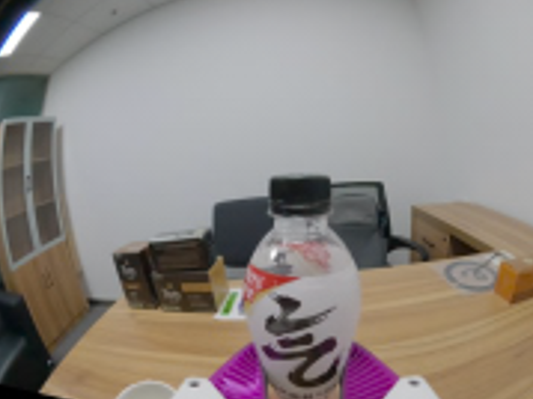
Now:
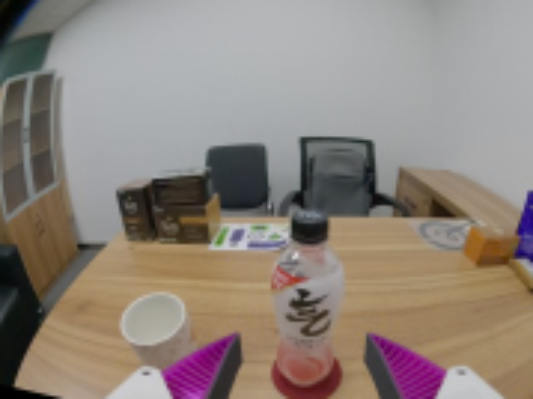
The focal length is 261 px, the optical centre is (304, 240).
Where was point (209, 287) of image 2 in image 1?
[216, 364]
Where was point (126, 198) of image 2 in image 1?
[123, 262]
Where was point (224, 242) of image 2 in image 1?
[232, 310]
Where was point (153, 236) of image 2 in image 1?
[155, 303]
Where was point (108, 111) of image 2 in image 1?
[111, 166]
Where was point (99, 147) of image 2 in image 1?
[104, 203]
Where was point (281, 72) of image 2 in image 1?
[281, 120]
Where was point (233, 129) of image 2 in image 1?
[239, 183]
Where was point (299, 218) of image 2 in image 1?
moved
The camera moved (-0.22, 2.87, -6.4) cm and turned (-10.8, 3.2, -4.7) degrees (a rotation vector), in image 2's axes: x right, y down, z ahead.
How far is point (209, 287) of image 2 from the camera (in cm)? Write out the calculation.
In image 1: (216, 364)
Lens distortion: too large to triangulate
Depth ≈ 45.5 cm
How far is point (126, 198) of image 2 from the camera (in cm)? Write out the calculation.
In image 1: (123, 262)
Lens distortion: too large to triangulate
Depth ≈ 53.1 cm
